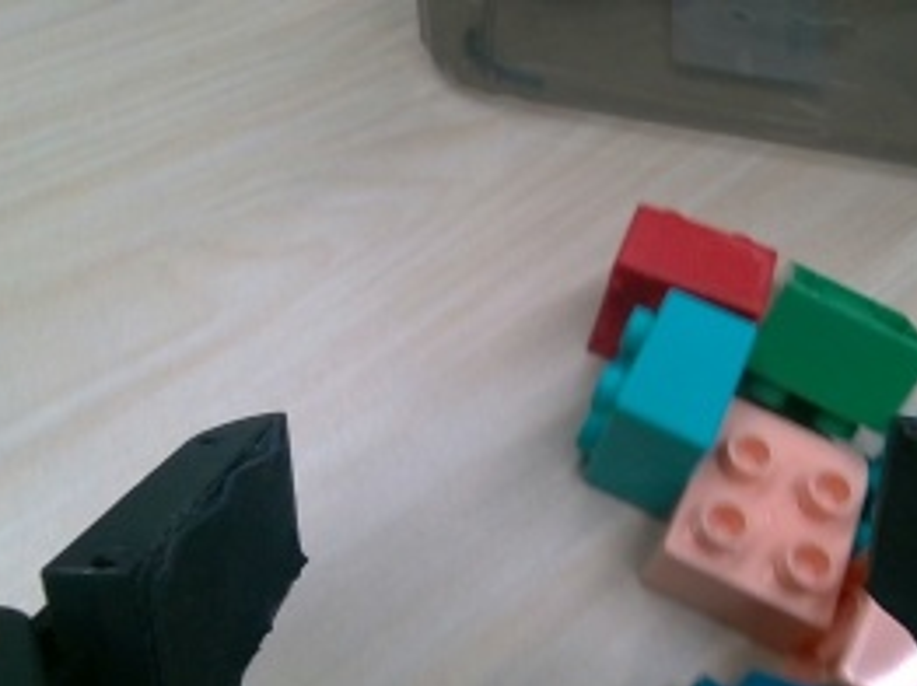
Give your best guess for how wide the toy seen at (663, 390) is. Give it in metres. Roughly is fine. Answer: approximately 0.02 m
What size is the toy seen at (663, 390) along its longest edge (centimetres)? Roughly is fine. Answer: approximately 4 cm
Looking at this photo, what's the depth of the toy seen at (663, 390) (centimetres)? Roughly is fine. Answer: approximately 14 cm
